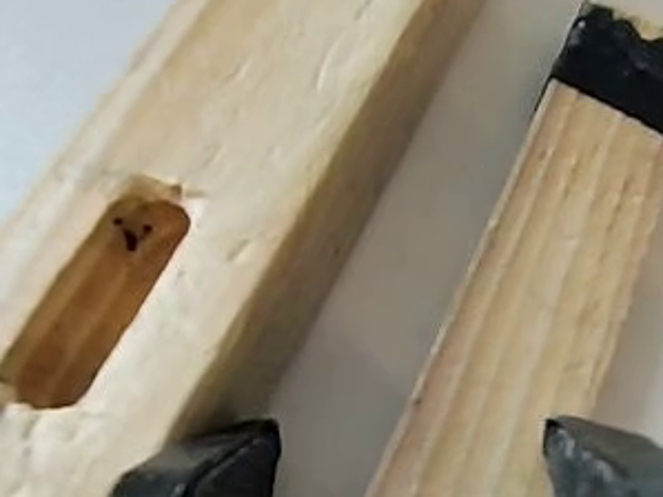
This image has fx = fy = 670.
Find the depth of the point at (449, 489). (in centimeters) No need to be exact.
9
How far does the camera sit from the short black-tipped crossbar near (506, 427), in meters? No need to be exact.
0.09
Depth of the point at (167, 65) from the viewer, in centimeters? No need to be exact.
11
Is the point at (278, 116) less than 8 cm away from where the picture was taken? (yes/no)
No.
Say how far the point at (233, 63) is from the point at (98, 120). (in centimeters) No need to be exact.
2
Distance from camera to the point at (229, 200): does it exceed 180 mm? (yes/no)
No.
